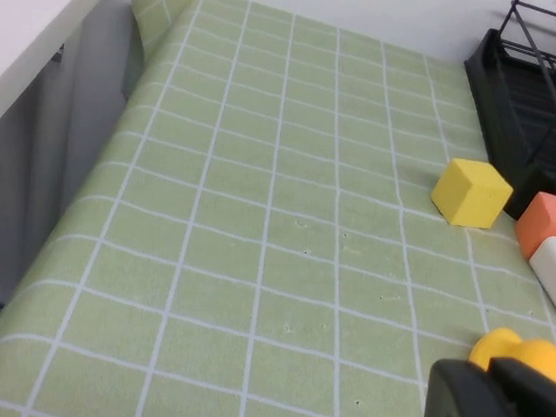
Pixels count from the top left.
How far back from the lens is the yellow cube in centimetres? Answer: around 48.1 centimetres
What is the depth value of the orange block in centimetres? Answer: around 47.1 centimetres
I'm wondering whether the yellow cube is less wide than 3 centimetres. Answer: nope
